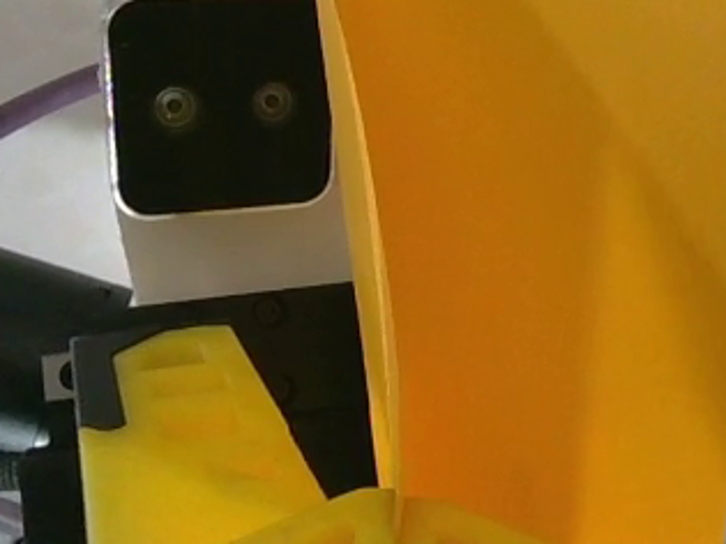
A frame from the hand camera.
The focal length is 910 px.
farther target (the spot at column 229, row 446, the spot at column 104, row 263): spot at column 104, row 263
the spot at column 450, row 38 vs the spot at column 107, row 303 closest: spot at column 450, row 38
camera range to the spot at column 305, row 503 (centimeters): 10.8
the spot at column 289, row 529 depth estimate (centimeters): 8.3
